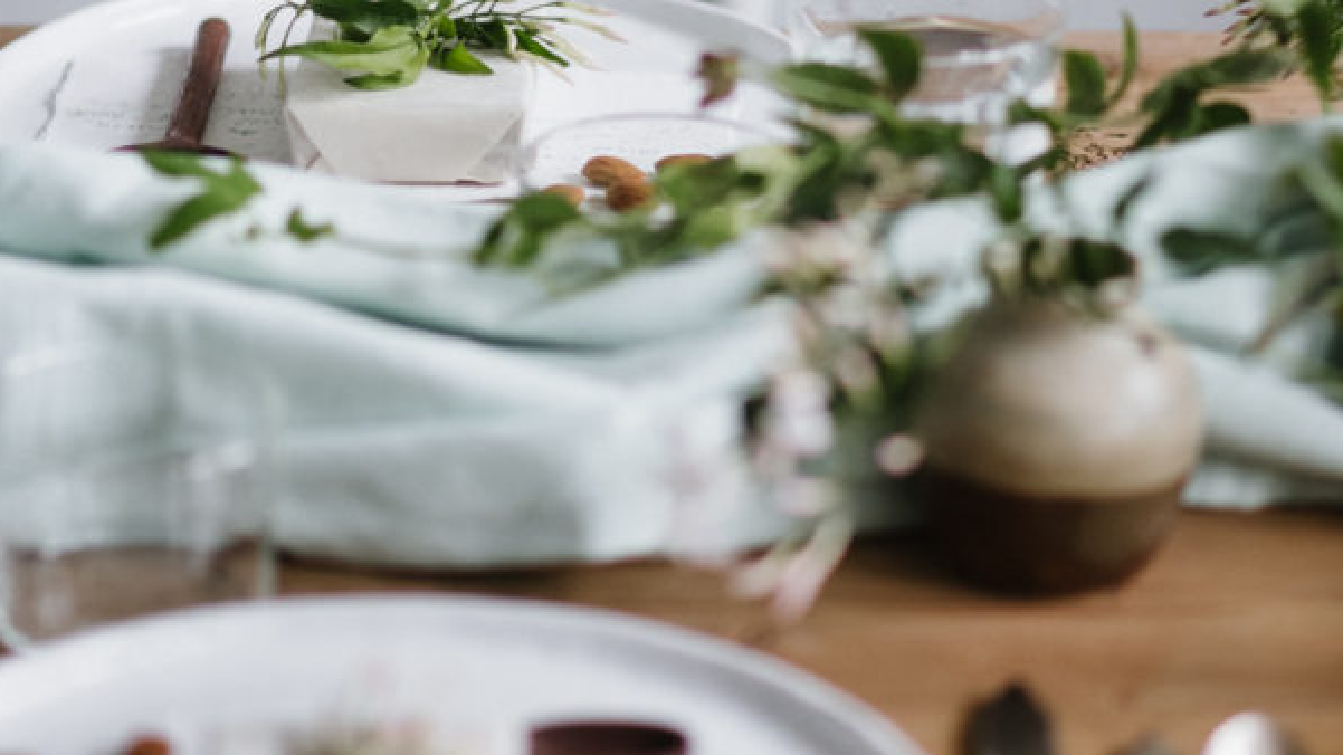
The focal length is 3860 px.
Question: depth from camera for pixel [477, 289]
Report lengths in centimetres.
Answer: 118.3 cm

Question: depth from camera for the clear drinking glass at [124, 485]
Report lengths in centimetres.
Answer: 109.0 cm

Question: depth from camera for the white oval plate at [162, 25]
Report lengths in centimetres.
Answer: 155.8 cm

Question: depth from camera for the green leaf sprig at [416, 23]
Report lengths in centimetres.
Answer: 139.2 cm

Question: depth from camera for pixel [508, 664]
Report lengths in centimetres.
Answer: 104.8 cm

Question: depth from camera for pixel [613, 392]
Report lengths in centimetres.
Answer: 113.6 cm

